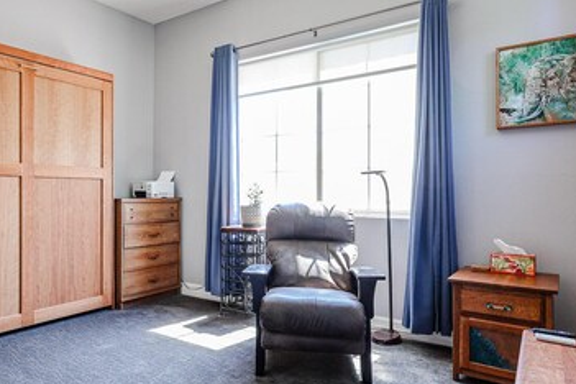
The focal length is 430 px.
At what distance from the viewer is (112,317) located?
11.5 ft

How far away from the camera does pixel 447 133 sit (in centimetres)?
314

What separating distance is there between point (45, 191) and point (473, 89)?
3256 millimetres

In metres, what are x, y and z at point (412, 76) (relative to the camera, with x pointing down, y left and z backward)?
(-0.88, -0.90, -3.44)

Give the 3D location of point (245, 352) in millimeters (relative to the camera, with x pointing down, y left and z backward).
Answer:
(1090, 313, -2906)

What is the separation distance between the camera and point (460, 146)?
126 inches

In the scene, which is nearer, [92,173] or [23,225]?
[23,225]

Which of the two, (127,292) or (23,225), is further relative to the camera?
(127,292)

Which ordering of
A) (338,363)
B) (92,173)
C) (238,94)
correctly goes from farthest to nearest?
(238,94) > (92,173) > (338,363)

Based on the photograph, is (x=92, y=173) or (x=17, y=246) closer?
(x=17, y=246)

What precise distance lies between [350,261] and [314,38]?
1934 millimetres

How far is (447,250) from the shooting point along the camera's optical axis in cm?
310

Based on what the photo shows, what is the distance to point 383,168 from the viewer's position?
11.6ft

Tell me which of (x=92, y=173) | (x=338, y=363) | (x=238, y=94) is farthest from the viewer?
(x=238, y=94)

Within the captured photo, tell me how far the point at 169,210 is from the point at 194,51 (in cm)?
171

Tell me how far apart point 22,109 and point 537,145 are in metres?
3.57

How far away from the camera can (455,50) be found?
3.21m

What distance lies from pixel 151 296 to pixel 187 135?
1728 mm

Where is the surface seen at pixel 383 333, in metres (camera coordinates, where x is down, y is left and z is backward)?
(1.05, -0.67, -3.32)

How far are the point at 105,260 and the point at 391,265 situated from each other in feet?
7.96

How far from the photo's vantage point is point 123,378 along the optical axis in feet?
7.80

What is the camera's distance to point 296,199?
396 centimetres

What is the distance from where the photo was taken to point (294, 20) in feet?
12.7
